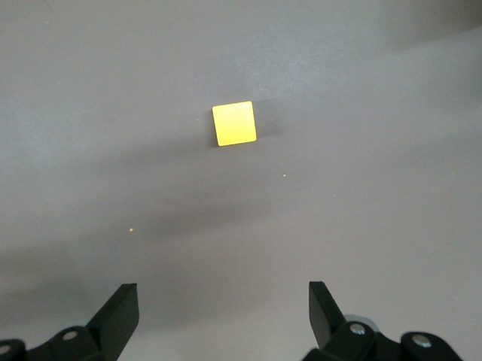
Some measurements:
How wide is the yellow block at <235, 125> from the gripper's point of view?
I'd put it at 4.9cm.
